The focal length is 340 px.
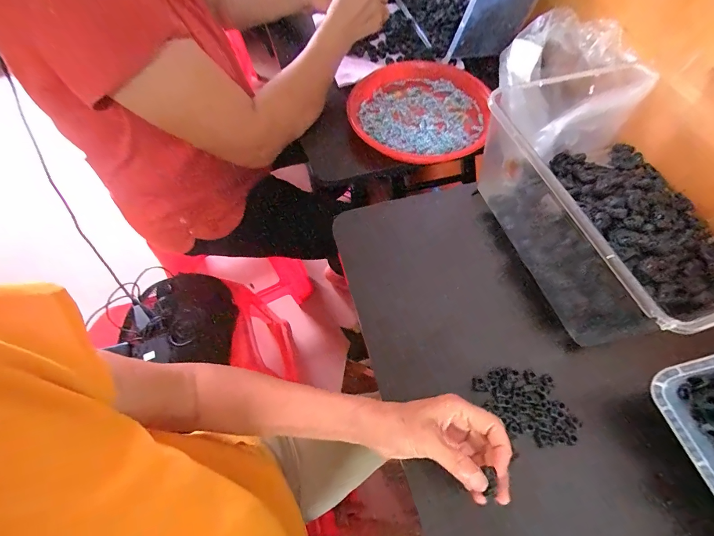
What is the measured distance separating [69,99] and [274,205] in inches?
13.54

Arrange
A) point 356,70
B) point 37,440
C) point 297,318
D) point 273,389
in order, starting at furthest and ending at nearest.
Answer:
point 297,318
point 356,70
point 273,389
point 37,440

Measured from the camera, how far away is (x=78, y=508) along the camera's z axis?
18.0cm

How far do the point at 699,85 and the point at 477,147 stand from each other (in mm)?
277

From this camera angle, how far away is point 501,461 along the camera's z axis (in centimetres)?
28.5

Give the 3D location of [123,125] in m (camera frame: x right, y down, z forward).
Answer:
(-0.318, -0.194, 0.467)

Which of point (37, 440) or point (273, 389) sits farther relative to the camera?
point (273, 389)

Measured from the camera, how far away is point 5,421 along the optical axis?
0.17 m

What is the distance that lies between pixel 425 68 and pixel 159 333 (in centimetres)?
70.0

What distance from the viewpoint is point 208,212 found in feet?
2.21

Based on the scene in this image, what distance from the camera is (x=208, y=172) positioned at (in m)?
0.60

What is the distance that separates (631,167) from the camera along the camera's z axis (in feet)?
1.65

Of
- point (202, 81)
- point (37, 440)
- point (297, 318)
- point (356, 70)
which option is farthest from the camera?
point (297, 318)

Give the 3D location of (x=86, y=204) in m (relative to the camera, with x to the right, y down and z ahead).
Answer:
(-0.567, -0.134, 0.719)

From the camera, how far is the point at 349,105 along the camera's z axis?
1.898 ft

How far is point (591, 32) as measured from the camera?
53.4cm

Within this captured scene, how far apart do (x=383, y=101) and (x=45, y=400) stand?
59.0 cm

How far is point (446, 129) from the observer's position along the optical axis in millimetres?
564

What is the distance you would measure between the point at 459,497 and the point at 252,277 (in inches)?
38.42

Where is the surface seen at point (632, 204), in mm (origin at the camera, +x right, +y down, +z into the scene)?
(335, -77, 415)

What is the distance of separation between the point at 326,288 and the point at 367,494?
0.68 metres

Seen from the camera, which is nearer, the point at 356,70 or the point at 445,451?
the point at 445,451

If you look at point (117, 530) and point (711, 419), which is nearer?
point (117, 530)
